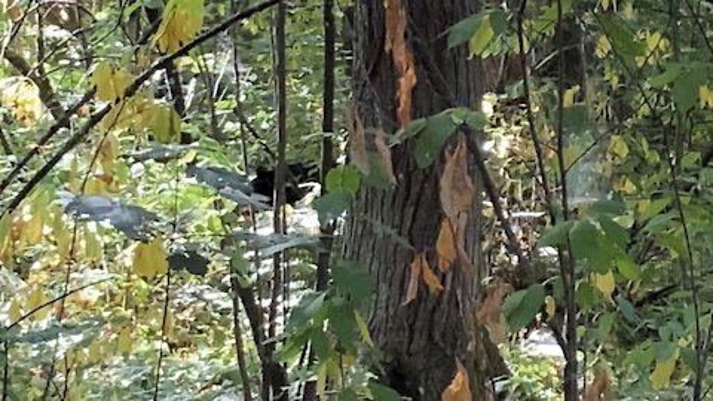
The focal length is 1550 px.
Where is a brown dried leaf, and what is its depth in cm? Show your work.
Pixel: (456, 183)
Opposite edges: (456, 232), (461, 135)
Size in pixels = √((461 - 456)² + (232 - 135)²) = 97 px
True size ≈ 12.9 cm
Depth = focal length × true size / size in pixels = 1550 × 12.9 / 97 = 206.1 cm
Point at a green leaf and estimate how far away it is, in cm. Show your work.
Pixel: (434, 138)
Opposite edges: (418, 165), (449, 110)
Size in pixels = √((449 - 418)² + (165 - 110)²) = 63 px
True size ≈ 8.6 cm
Depth = focal length × true size / size in pixels = 1550 × 8.6 / 63 = 211.6 cm
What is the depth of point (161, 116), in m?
2.656
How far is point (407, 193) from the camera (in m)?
2.884
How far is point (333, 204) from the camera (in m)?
2.079
